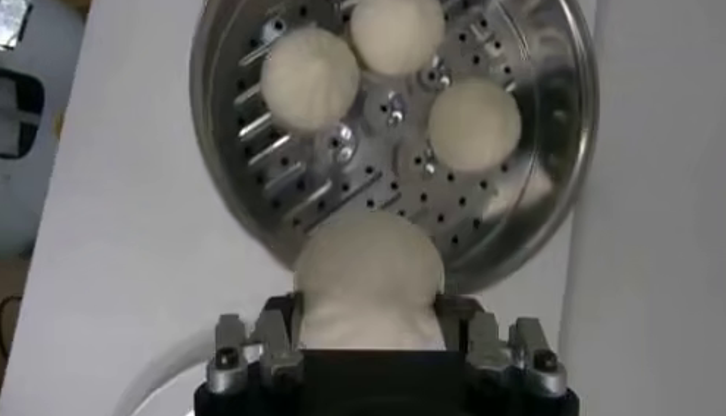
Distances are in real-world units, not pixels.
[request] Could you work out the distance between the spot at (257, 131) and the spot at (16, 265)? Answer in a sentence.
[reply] The straight-line distance between the spot at (257, 131) and the spot at (16, 265) is 1.043 m.
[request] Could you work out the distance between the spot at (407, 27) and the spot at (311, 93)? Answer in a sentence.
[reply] The straight-line distance between the spot at (407, 27) and the spot at (311, 93) is 0.093 m.
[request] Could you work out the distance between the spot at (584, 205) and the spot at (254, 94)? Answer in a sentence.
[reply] The straight-line distance between the spot at (584, 205) and the spot at (254, 94) is 0.432 m.
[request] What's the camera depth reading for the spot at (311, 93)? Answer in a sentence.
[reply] The distance between the lens and the spot at (311, 93) is 0.349 m.
